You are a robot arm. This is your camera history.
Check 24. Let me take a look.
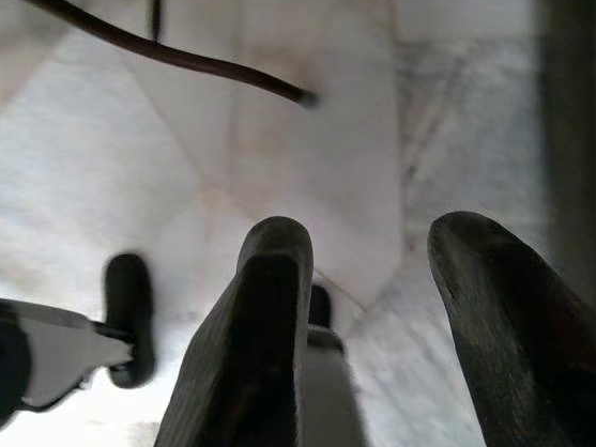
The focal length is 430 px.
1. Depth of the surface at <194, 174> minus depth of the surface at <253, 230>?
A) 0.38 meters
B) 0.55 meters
B
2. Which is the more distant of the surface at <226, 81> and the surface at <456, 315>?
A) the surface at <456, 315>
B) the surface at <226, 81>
B
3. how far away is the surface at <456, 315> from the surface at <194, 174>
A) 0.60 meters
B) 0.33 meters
A
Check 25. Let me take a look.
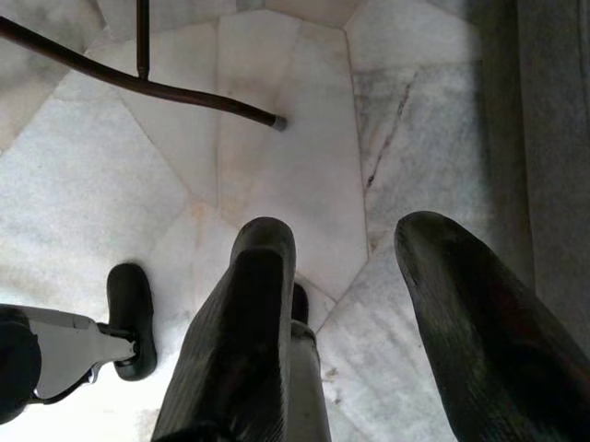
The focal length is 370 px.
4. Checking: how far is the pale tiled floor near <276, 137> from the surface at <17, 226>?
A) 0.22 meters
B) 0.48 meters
B
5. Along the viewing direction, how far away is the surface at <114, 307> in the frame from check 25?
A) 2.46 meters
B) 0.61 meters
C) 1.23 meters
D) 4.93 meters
B
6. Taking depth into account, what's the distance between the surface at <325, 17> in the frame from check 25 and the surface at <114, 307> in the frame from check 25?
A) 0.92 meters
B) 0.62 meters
B
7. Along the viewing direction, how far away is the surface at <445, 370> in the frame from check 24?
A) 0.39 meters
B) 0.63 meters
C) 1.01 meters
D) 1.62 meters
B
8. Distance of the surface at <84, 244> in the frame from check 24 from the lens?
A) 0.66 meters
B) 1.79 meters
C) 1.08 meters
A
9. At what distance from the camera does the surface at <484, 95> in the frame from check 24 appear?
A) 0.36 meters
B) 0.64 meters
B
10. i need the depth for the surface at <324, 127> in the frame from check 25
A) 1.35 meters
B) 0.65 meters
B
